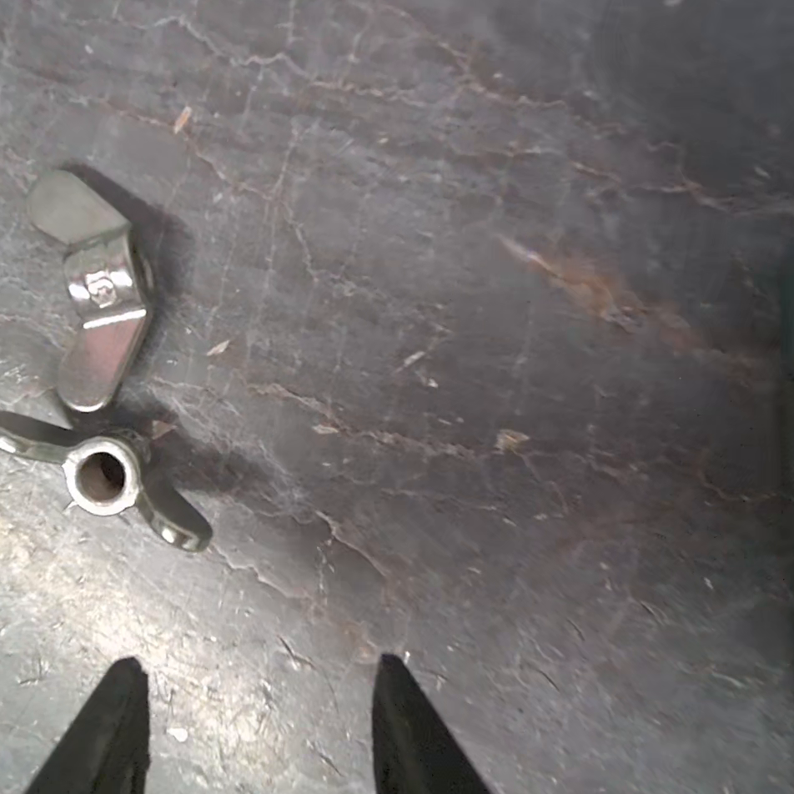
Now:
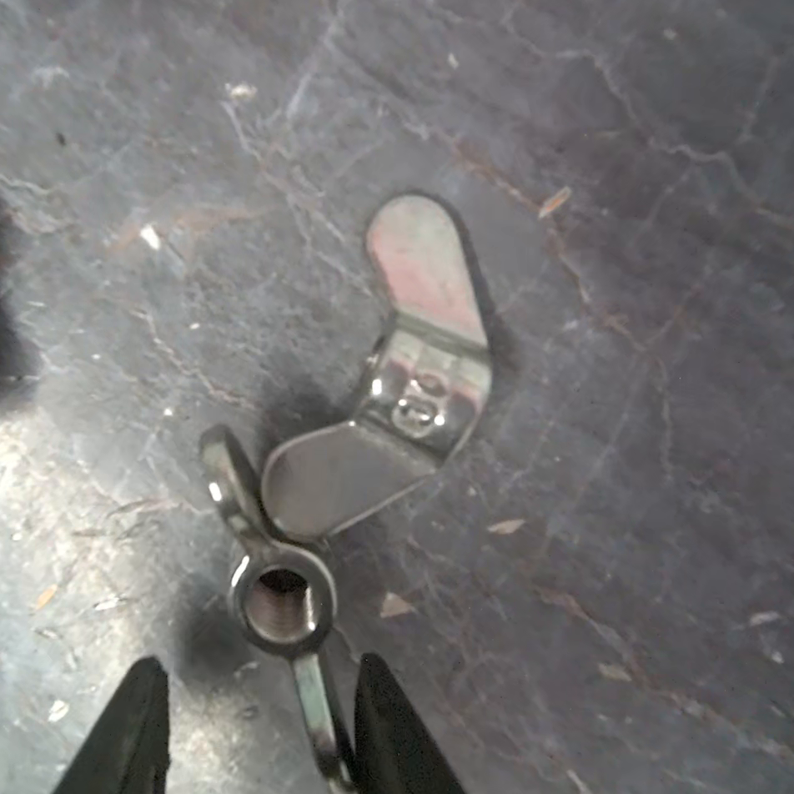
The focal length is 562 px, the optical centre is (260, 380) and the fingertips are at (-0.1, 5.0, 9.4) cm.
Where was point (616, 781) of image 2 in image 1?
[352, 508]
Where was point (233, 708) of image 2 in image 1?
[71, 538]
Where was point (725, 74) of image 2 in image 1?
[265, 3]
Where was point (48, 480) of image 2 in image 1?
out of view
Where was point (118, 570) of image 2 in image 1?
out of view
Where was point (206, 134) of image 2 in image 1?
out of view
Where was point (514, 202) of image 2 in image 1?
[155, 127]
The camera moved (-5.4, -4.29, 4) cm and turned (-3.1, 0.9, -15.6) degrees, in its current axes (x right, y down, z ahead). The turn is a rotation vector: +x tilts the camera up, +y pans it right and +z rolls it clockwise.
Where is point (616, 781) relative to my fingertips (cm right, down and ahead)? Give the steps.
Match in image 1: (352, 508)
Lens distortion: small
Without the rotation = (352, 508) rotated by (3.1, -0.9, 15.6) degrees = (309, 495)
Parallax in x = 309 - 616 = -307 px
Pixels from centre = 309 - 260 = 49 px
Depth = (focal length * move right - pixels from centre * move ahead) / parallax = (562 * (-5.4) - 49 * 4) / (-307) = (-3034.8 - 196) / (-307) = -3230.8 / (-307) = 10.5 cm
Right of the camera ~ 6.7 cm
Down from the camera ~ 7.1 cm
Offset = (right, down, depth) - fingertips = (6.7, 7.1, 10.5) - (-0.1, 5.0, 9.4) = (6.8, 2.1, 1.1) cm
Is that point where the fingertips would close? no
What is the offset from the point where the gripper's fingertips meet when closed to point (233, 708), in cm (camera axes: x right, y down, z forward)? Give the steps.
Match in image 1: (71, 538)
Lens distortion: small
Without the rotation = (71, 538) rotated by (3.1, -0.9, 15.6) degrees = (32, 450)
Parallax in y = 450 - 708 = -258 px
Pixels from centre = 450 - 380 = 70 px
Depth = (focal length * move down - pixels from centre * move ahead) / parallax = (562 * (-4.29) - 70 * 4) / (-258) = (-2410.98 - 280) / (-258) = -2690.98 / (-258) = 10.4 cm
Right of the camera ~ -0.5 cm
Down from the camera ~ 5.7 cm
Offset = (right, down, depth) - fingertips = (-0.5, 5.7, 10.4) - (-0.1, 5.0, 9.4) = (-0.4, 0.7, 1.0) cm
Is that point where the fingertips would close? maybe
